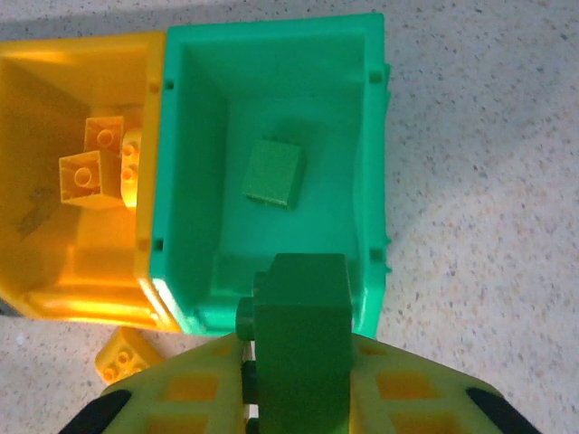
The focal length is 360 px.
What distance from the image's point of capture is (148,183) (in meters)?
0.193

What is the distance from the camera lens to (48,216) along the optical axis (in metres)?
0.253

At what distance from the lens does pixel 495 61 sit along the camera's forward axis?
0.242 m

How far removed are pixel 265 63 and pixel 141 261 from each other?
136mm

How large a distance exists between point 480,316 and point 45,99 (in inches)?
13.12

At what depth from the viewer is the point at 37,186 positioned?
24.4cm

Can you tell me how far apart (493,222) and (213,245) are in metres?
0.189

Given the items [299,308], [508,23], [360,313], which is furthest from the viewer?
[508,23]

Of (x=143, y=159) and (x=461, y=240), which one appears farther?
(x=461, y=240)

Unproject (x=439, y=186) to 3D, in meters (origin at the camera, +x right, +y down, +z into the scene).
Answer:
(0.101, -0.023, 0.241)

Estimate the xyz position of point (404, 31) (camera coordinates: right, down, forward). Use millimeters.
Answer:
(83, -138, 255)

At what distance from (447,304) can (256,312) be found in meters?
0.200

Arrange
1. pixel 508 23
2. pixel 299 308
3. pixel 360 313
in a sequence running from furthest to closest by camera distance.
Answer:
pixel 508 23 > pixel 360 313 > pixel 299 308

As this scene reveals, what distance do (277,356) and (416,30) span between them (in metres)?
0.263

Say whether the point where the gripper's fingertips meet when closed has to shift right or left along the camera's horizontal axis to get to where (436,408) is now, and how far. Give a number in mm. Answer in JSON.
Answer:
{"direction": "right", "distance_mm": 22}

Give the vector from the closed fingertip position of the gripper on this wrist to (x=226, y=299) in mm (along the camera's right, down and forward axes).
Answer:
(-43, 16, 134)

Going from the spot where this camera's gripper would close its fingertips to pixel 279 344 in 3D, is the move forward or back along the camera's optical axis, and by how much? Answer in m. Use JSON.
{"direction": "back", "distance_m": 0.022}

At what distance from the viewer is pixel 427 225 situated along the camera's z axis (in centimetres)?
24.0

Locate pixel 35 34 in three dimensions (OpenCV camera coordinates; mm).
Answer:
(-228, -166, 314)

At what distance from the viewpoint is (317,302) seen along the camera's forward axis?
7.0 cm

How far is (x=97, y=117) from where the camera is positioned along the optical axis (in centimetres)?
26.3

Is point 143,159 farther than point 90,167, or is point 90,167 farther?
point 90,167

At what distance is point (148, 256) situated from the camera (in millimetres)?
187

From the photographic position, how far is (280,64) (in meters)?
0.215

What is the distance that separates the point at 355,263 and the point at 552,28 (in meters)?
0.208

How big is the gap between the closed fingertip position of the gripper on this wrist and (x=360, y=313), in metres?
0.102

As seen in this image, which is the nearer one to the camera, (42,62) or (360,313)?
(360,313)
